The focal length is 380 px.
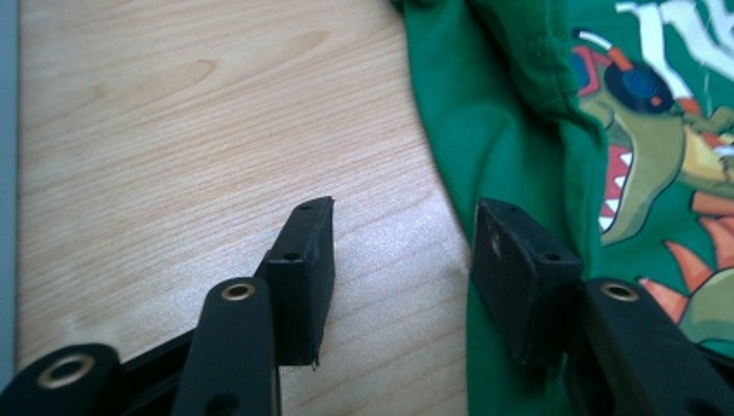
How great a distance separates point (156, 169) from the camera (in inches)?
4.92

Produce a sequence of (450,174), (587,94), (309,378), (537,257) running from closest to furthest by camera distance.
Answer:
(537,257)
(309,378)
(450,174)
(587,94)

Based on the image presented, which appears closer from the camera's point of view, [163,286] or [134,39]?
[163,286]

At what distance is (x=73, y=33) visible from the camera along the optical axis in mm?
159

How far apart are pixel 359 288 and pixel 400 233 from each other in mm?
22

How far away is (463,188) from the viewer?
0.124 metres

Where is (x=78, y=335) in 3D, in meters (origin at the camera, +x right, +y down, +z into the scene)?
(-0.074, 0.033, 0.096)

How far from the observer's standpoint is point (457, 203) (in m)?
0.122

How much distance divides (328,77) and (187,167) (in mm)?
65

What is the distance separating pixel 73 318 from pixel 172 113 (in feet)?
0.248

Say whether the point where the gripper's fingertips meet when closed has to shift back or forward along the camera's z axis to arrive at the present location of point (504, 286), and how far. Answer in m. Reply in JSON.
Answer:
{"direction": "back", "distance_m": 0.032}

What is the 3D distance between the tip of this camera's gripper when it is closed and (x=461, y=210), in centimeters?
2.2

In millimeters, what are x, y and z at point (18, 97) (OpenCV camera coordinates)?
(-129, -40, 138)

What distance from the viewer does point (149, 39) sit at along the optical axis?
0.525 feet

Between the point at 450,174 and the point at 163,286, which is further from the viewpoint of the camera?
the point at 450,174

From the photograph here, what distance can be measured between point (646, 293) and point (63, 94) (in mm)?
190

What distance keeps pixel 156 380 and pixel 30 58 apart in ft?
0.524

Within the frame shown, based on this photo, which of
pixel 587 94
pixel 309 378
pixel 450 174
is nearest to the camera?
pixel 309 378

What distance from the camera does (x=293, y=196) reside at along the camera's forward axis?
12.2 centimetres

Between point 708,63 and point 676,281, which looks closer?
point 676,281

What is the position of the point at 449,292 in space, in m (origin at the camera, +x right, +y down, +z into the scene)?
(0.024, 0.024, 0.107)

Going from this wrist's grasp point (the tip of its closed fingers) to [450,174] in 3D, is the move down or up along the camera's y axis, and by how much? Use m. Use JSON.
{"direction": "up", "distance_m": 0.018}

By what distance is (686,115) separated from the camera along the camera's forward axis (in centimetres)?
14.6

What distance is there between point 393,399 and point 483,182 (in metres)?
0.066

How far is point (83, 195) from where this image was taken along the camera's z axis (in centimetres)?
11.8

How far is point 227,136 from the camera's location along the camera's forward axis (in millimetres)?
134

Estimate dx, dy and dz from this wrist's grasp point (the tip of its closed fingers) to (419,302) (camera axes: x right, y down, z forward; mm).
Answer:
(4, 20, -7)
